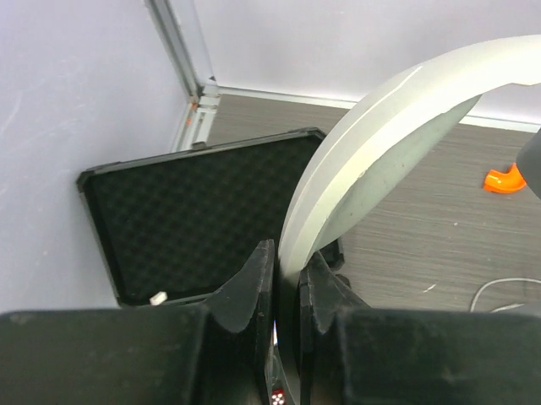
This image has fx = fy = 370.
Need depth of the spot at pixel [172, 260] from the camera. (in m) It's roughly 0.536 meters from the lens.
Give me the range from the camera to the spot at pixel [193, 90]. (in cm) Around 77.5 centimeters.
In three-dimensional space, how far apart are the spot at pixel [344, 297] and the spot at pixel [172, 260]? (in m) About 0.480 meters, straight-line.
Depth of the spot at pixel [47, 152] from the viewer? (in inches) Approximately 17.3 inches.
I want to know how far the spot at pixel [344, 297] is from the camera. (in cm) Its depth is about 8.7 centimeters.
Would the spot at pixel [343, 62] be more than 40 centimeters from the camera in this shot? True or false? true
